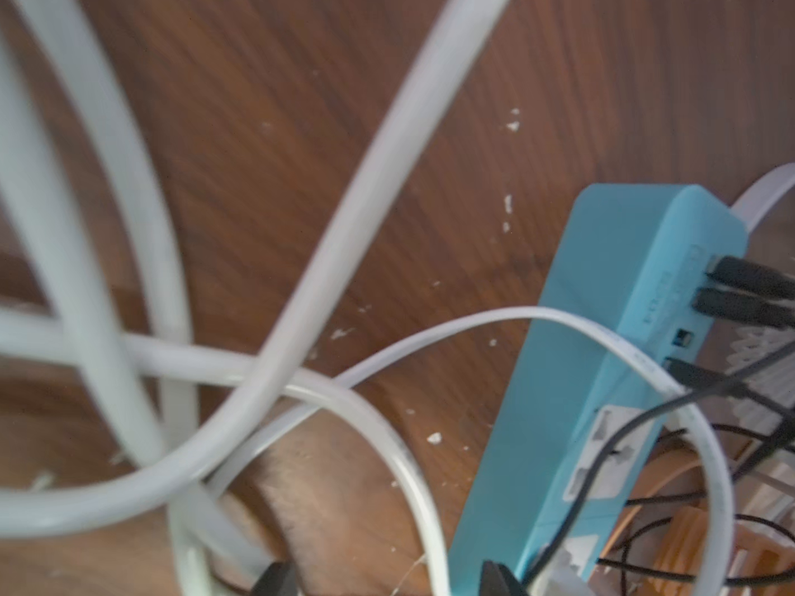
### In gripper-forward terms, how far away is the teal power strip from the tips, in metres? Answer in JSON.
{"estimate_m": 0.058}

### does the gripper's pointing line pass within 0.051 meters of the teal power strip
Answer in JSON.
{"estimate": false}

